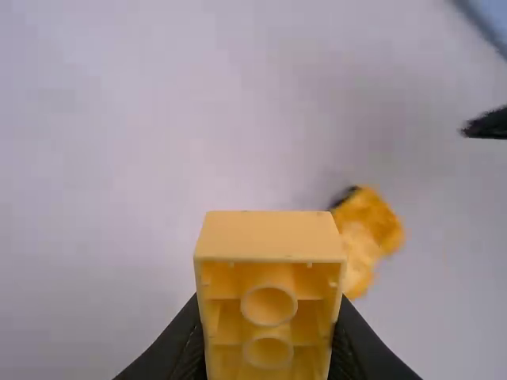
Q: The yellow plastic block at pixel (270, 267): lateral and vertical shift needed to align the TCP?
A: right 0.2 cm / up 2.9 cm
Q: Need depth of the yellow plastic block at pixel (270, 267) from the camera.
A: 6.6 cm
